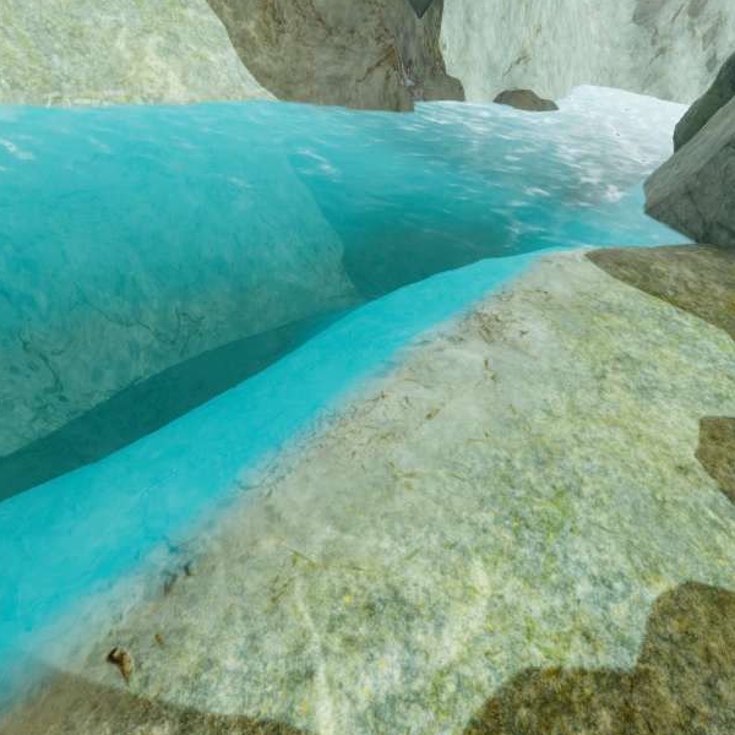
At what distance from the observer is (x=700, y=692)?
3.66 m

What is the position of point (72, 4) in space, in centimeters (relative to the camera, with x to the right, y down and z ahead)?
(-948, -1168, 1232)

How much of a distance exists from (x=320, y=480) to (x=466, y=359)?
317 centimetres

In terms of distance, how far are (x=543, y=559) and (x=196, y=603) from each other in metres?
3.50

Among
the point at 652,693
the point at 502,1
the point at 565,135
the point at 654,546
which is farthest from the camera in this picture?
the point at 565,135

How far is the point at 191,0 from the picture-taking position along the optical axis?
14399 mm

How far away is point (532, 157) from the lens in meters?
21.9

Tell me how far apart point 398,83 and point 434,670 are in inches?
773

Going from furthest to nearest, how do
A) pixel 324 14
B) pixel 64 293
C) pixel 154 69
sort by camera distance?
pixel 324 14 > pixel 154 69 > pixel 64 293

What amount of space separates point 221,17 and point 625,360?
18630 millimetres

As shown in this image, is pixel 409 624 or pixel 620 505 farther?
pixel 620 505

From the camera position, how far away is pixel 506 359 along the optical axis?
651 centimetres

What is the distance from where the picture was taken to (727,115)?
12171mm

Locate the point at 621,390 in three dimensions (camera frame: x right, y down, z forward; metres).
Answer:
(4.10, 0.36, 6.36)

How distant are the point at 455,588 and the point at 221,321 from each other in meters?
11.8

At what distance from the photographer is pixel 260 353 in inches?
505

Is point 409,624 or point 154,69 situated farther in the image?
point 154,69

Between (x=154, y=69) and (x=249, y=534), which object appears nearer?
(x=249, y=534)

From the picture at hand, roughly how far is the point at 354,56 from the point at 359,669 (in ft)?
66.5

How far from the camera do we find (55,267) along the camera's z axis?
36.0 ft

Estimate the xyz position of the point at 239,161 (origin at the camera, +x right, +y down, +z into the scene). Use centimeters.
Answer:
(-465, -749, 1404)

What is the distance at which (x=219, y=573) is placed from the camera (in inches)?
150

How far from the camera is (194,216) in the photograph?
1271cm
